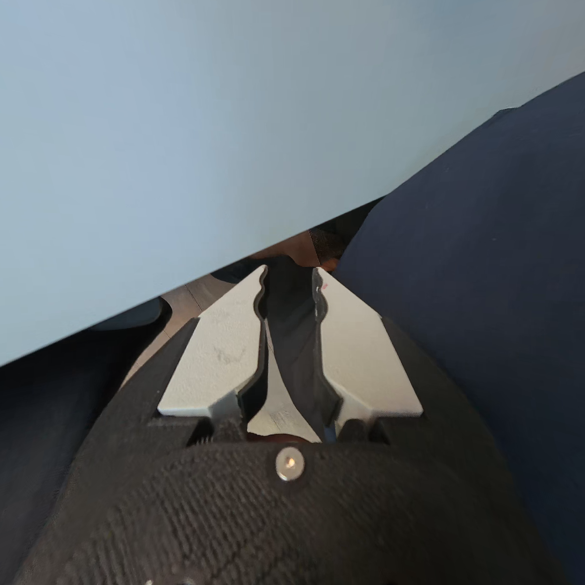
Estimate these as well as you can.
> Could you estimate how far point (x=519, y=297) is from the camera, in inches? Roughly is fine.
Somewhere near 4 in.
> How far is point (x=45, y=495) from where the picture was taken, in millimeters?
213 mm from the camera.
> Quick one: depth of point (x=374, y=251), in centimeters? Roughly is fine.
Approximately 16 cm.
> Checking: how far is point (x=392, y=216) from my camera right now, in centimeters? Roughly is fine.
Roughly 16 cm.
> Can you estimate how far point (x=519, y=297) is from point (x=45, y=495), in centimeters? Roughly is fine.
Close to 37 cm.
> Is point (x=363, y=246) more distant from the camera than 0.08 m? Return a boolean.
True
